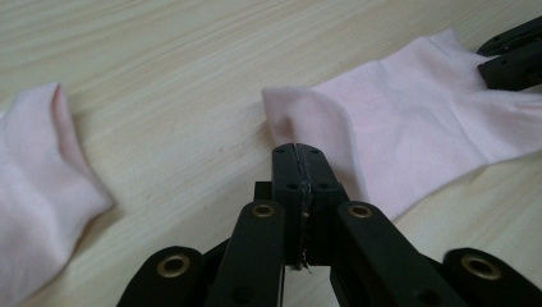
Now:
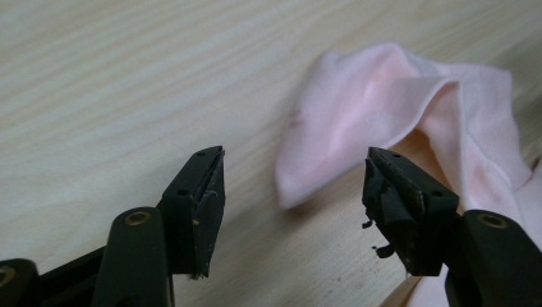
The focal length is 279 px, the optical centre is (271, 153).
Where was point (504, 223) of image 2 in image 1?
on the gripper
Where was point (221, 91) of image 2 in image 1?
[132, 19]
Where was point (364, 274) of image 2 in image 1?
[247, 148]
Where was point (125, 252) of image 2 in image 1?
on the gripper
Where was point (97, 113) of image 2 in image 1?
[21, 33]
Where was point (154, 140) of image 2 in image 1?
[67, 51]
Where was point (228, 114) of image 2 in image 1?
[135, 34]
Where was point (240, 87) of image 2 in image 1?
[148, 16]
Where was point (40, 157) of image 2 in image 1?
out of view
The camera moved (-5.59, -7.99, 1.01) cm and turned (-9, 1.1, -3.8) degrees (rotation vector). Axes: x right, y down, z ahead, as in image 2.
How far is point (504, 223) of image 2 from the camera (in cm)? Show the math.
Match in image 1: it moves with the camera, so can't triangulate
Estimated depth ~ 6.4 cm
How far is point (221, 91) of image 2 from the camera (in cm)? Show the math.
Match in image 1: (132, 19)
Lens distortion: small
Corrected for the turn = (132, 19) rotated by (9, -1.1, 3.8) degrees = (123, -52)
Shift in y = -52 - 91 = -143 px
Pixels from centre = -52 - 153 = -205 px
Depth = (focal length * move down - pixels from centre * move ahead) / shift = (279 * (-7.99) - (-205) * 1.01) / (-143) = (-2229.21 - (-207.05)) / (-143) = -2022.16 / (-143) = 14.1 cm
